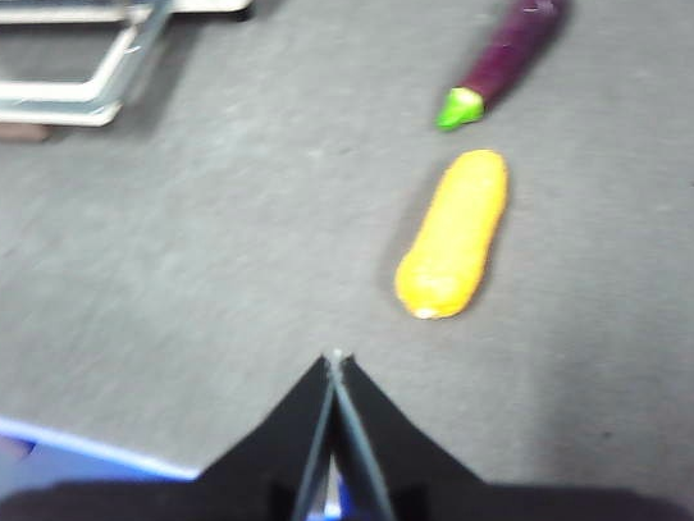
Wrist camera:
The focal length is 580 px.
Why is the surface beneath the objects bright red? The surface is not red; it is grey.
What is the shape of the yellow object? It is elongated with rounded ends.
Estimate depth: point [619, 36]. 47.3 centimetres
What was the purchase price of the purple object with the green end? Cannot be determined from the photo.
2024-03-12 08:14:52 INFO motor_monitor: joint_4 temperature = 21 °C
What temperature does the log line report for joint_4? 21 °C
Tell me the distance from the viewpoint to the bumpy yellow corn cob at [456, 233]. 35.1 centimetres
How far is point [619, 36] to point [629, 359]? 27.9 centimetres
